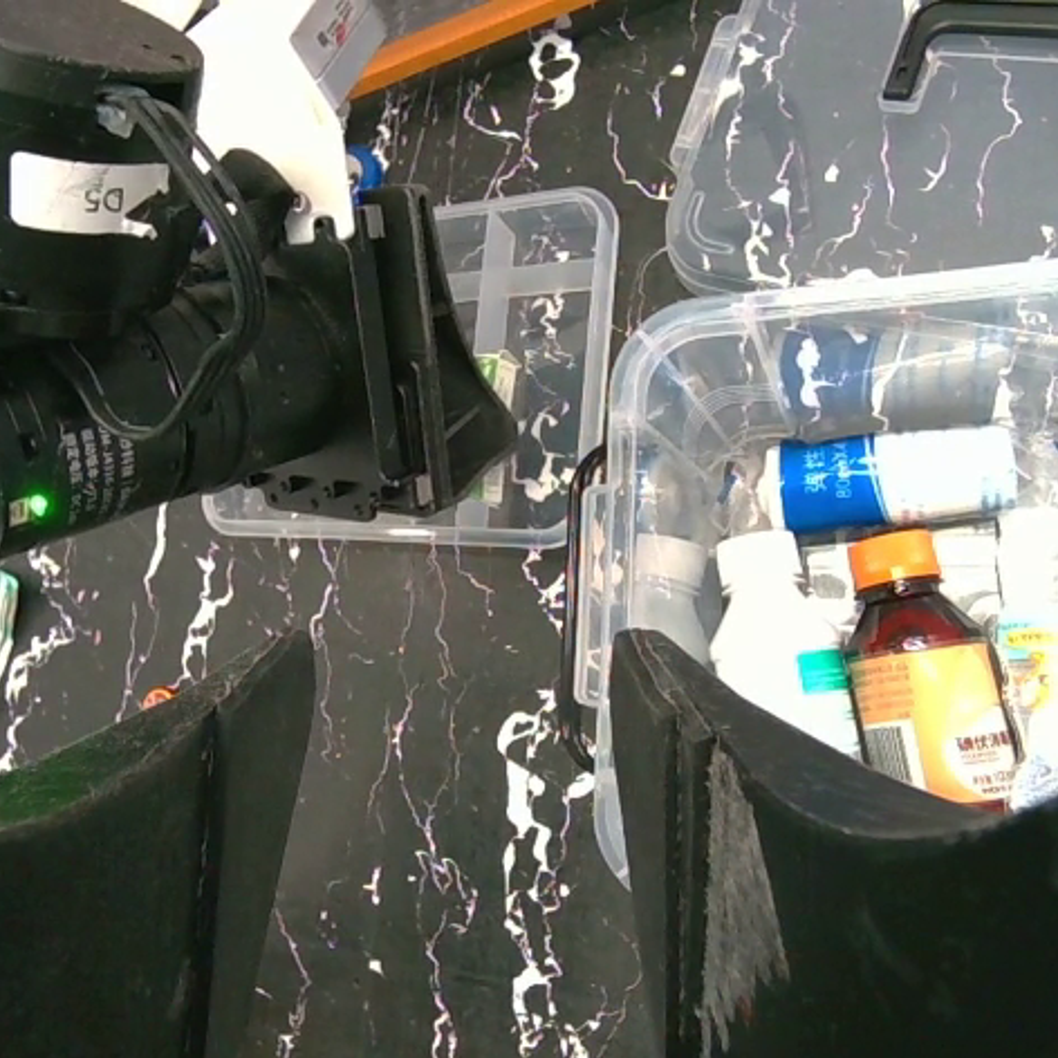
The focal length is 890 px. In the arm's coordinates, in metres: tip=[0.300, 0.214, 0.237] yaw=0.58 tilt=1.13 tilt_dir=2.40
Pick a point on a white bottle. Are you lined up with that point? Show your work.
White bottle: pixel (772, 651)
Where the gripper would land if it went straight down: (733, 685)
Gap right in the picture ≈ 0.022 m
Gap up in the picture ≈ 0.010 m
Picture right, in the arm's axes = (cos(yaw), sin(yaw)) = (cos(0.58), sin(0.58)) = (0.836, 0.548)
Picture up, in the arm's axes = (-sin(yaw), cos(yaw)) = (-0.548, 0.836)
Move = gap right × picture right + gap up × picture up = 0.022 × (0.836, 0.548) + 0.010 × (-0.548, 0.836) = (0.013, 0.020) m
Goal = tip + move = (0.300, 0.214) + (0.013, 0.020) = (0.313, 0.234) m
Distance to move = √(0.013² + 0.020²) = 0.024 m
Lined up (within 0.02 m)? 0.024 ≥ 0.02, so no
